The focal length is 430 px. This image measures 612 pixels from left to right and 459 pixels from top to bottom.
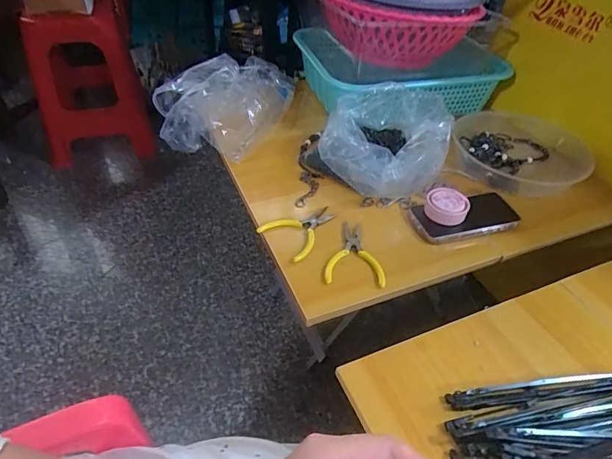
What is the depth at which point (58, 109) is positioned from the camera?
1433 mm

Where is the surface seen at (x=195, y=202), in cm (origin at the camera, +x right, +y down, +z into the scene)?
(-35.5, -8.7, 136.5)

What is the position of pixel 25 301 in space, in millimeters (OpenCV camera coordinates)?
(-701, 180, 1054)

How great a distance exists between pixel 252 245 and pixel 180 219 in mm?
249

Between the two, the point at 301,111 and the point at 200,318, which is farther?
the point at 200,318

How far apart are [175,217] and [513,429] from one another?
113.0 centimetres

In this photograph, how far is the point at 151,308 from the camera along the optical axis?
41.93 inches

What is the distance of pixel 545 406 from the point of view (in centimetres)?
39.0

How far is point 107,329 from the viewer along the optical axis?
1.014 m

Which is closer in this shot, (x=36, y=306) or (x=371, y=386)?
(x=371, y=386)

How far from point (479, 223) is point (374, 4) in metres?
0.378

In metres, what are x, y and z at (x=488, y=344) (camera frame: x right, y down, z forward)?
(0.189, 0.119, 0.443)

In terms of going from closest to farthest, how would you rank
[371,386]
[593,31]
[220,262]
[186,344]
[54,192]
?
[371,386], [593,31], [186,344], [220,262], [54,192]

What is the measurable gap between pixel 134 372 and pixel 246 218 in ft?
1.784

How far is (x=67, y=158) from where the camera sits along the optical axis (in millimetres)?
1567

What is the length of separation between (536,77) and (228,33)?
53.82 inches

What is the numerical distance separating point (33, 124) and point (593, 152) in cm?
169.2

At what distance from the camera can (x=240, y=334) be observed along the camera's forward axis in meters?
1.035

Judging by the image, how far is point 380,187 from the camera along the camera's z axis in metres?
0.628

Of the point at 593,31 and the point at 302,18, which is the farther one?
the point at 302,18

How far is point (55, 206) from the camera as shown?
1.306 m

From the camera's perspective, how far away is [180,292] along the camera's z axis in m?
1.110

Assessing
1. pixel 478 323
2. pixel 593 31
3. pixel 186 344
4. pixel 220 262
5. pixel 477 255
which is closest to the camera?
pixel 478 323
